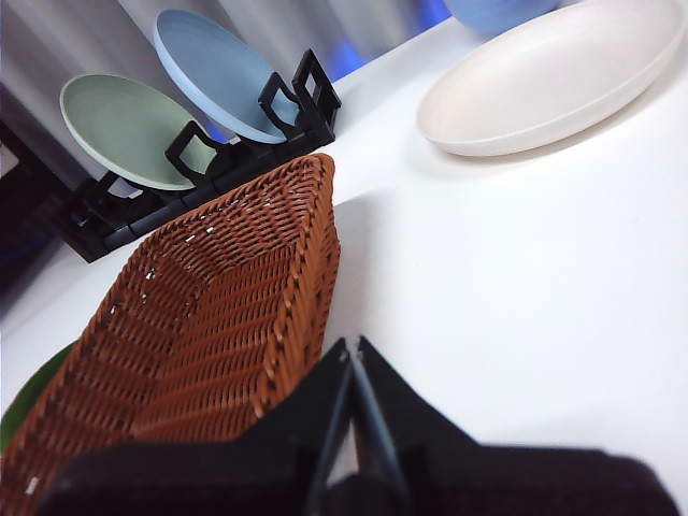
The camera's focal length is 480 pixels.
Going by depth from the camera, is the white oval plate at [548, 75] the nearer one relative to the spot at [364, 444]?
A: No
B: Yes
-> A
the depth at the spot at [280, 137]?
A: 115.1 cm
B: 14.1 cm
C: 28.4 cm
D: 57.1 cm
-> D
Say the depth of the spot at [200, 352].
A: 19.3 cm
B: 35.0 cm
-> B
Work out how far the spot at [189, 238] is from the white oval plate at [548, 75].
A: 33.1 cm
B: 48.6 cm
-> A
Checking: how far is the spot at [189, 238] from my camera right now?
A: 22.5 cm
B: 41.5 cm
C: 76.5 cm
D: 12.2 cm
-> B
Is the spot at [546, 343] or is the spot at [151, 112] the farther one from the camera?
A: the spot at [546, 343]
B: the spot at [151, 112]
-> B
